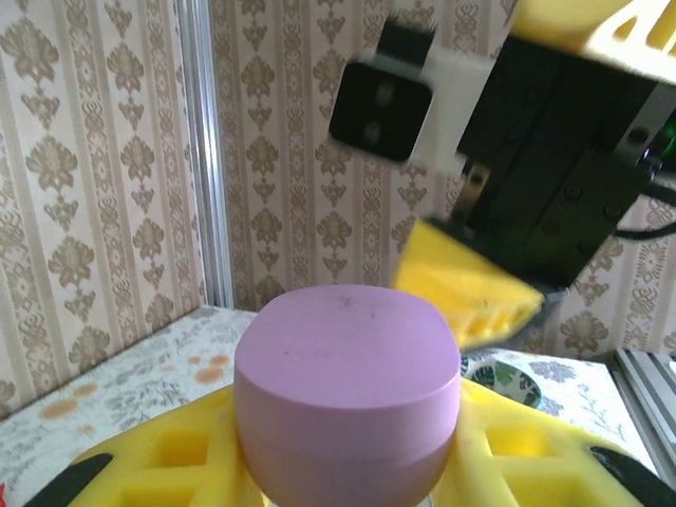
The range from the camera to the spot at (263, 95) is 735 millimeters.
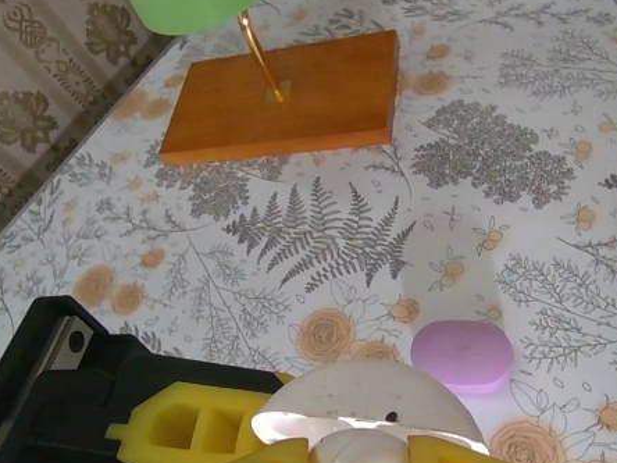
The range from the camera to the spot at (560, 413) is 293 millimeters.
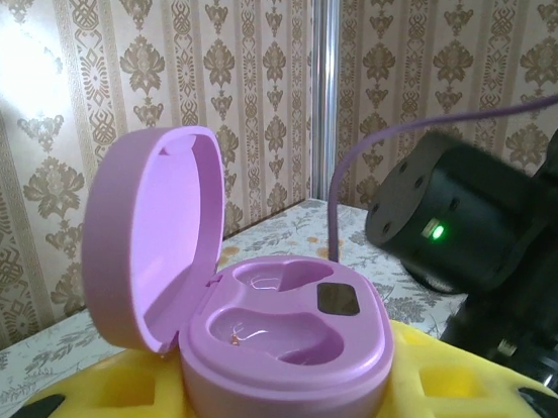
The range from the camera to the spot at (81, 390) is 64 millimeters.
